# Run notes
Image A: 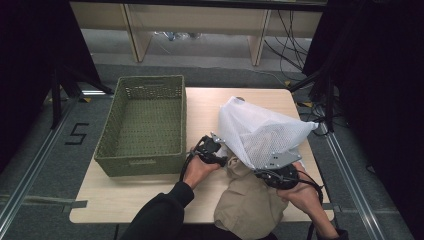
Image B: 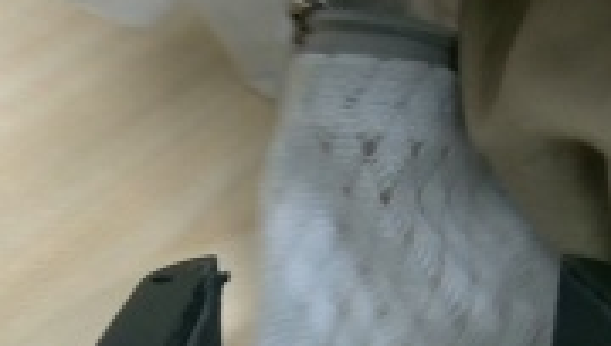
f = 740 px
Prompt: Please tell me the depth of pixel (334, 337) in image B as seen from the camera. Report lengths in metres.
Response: Approx. 0.095 m.

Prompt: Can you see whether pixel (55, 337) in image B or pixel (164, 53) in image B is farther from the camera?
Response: Pixel (164, 53) in image B.

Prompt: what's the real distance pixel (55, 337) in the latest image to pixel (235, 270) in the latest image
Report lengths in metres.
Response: Approx. 0.033 m.

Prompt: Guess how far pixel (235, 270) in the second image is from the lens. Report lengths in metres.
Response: Approx. 0.115 m.

